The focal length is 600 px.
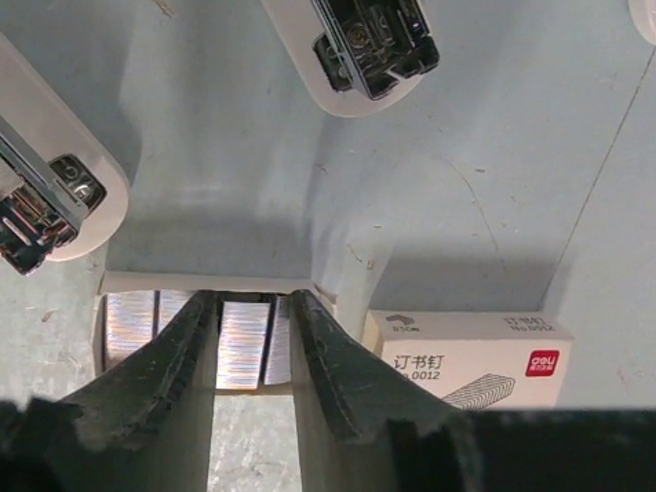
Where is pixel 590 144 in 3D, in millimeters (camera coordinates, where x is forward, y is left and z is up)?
(162, -67, 27)

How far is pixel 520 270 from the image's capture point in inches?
6.87

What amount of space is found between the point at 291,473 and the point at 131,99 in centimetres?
12.6

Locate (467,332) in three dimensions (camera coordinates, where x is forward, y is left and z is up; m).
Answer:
(0.164, -0.036, -0.023)

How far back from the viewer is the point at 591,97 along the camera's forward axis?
0.512ft

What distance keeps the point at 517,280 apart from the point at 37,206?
0.13 m

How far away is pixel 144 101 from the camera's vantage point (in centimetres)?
13.1

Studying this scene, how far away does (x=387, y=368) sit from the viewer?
98 millimetres

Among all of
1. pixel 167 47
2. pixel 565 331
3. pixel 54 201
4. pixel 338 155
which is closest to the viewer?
pixel 54 201

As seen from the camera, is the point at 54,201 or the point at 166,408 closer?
the point at 166,408

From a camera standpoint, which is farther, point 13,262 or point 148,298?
point 148,298

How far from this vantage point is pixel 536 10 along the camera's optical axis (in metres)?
0.14

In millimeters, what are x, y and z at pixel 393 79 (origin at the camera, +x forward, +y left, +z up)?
(113, -12, 31)

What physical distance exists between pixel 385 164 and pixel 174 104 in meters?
0.05

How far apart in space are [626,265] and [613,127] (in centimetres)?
4.3

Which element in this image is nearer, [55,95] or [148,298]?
[55,95]

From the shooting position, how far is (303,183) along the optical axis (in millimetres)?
149

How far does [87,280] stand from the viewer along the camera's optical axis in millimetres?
147

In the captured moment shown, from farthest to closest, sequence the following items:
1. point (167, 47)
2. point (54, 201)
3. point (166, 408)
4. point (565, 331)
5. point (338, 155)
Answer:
point (565, 331)
point (338, 155)
point (167, 47)
point (54, 201)
point (166, 408)

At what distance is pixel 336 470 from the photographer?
72 millimetres

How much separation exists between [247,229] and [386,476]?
0.11m

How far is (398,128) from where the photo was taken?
0.15m
